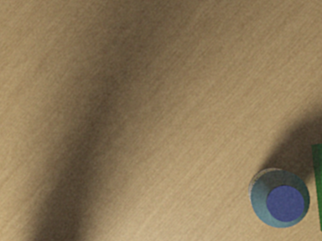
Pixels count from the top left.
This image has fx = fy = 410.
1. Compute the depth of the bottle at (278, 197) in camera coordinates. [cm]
33.6
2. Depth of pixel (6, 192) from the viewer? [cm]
52.3
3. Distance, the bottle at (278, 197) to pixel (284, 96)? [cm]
16.9
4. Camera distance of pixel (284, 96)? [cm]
47.1
